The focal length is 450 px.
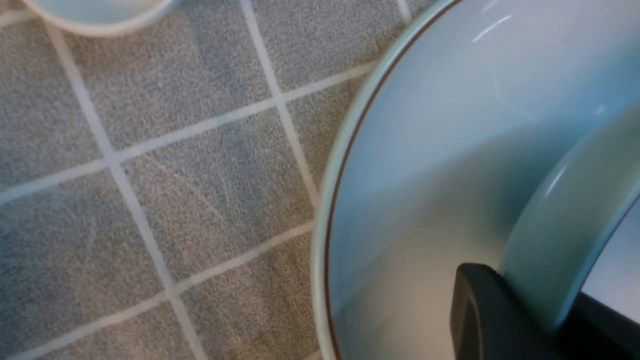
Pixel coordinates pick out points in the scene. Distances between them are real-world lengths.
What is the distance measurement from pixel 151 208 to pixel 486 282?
8.6cm

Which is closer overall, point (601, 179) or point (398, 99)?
point (601, 179)

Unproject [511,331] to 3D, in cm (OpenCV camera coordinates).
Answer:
(3.6, 2.8, 8.7)

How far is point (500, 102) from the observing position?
0.142 metres

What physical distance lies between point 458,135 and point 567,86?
0.042 metres

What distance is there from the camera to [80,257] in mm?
116

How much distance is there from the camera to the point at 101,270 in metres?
0.118

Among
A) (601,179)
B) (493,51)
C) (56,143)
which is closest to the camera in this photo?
(601,179)

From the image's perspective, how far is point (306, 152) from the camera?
135mm

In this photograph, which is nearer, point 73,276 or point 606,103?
point 73,276

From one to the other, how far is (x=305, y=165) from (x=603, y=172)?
0.076 metres

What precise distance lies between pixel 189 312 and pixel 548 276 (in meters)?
0.092

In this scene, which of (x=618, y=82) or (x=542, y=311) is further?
(x=618, y=82)

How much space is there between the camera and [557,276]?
0.087m

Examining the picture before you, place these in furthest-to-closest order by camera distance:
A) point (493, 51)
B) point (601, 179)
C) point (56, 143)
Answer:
point (493, 51)
point (56, 143)
point (601, 179)

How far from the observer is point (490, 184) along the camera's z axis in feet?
0.479

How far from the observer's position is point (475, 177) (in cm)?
14.4

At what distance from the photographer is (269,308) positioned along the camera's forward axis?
136 millimetres

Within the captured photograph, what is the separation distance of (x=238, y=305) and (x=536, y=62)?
4.66 inches

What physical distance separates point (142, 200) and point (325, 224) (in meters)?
0.049

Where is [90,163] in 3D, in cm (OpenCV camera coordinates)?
(-5.8, -0.6, 11.4)

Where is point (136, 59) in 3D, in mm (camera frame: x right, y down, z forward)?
(-47, -32, 116)

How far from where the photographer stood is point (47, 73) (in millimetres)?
109
